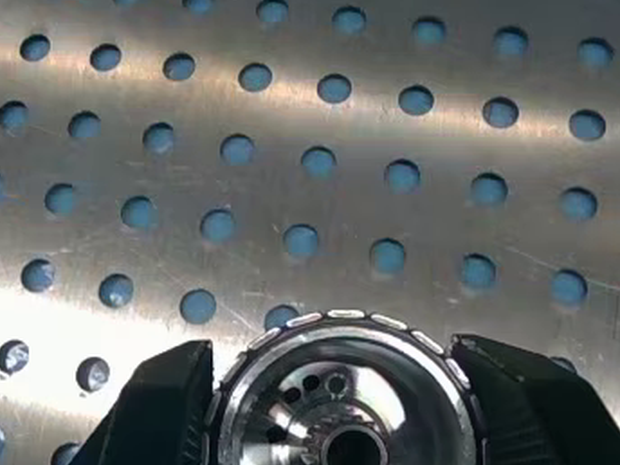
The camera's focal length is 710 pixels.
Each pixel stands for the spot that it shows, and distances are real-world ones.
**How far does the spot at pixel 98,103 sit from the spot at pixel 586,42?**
Measured point to point, the spot at pixel 586,42 and the spot at pixel 98,103 are 4.4 in apart.

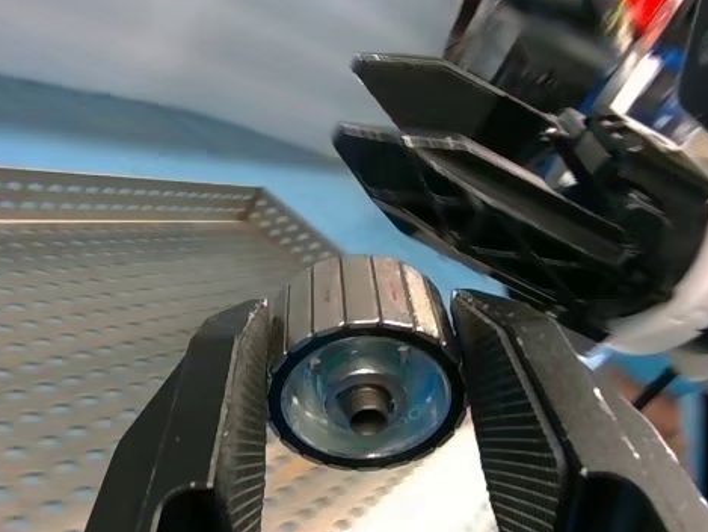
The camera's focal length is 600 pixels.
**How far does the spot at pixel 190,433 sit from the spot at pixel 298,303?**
Measured point to point, the spot at pixel 298,303 and the spot at pixel 190,433 are 1.6 in apart.

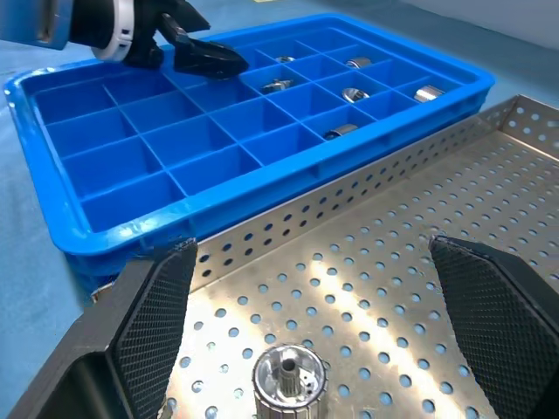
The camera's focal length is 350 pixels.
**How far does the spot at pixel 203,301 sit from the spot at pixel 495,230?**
Measured point to point, the spot at pixel 495,230 and the spot at pixel 203,301 are 8.8 in apart.

